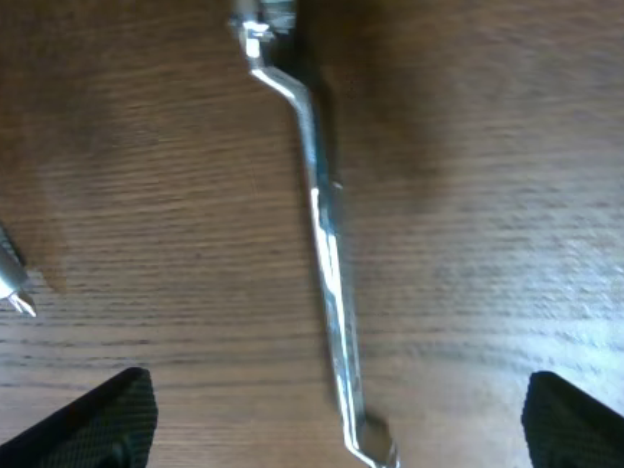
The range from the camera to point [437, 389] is 0.151 meters.
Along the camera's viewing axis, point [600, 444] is 0.067 meters out.
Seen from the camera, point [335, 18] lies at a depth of 0.106 meters.
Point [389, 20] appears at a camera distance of 0.105 meters.
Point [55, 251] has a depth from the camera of 0.149 meters.
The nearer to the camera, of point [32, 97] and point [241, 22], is point [241, 22].
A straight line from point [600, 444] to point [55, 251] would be 0.149 meters long.
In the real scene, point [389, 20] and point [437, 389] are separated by 0.112 meters, point to point.
